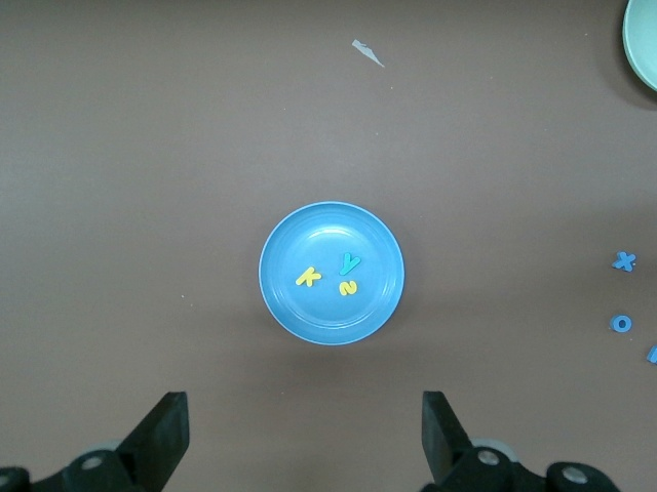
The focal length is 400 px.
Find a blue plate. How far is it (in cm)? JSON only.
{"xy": [332, 261], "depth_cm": 55.7}
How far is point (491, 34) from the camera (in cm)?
53.6
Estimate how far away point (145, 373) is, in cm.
58.4
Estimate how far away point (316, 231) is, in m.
0.553
